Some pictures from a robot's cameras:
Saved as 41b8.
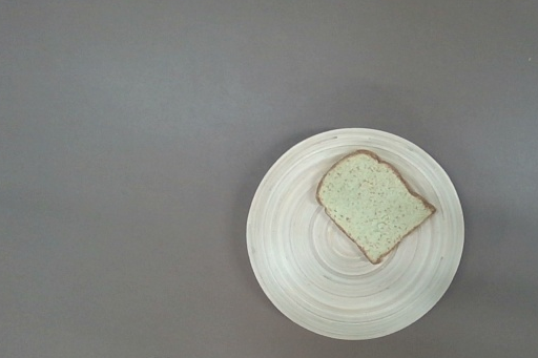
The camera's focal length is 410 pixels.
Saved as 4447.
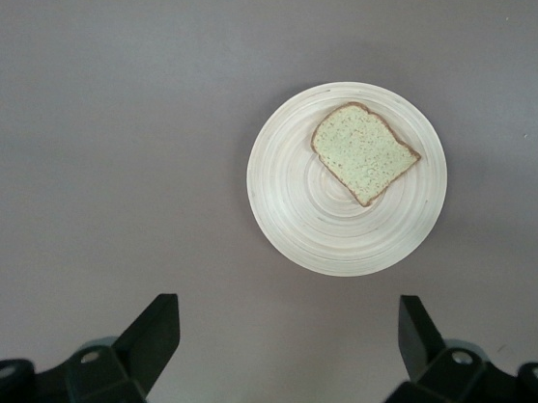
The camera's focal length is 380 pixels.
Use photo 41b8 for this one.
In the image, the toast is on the right.
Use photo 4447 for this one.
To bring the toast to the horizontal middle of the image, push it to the left.
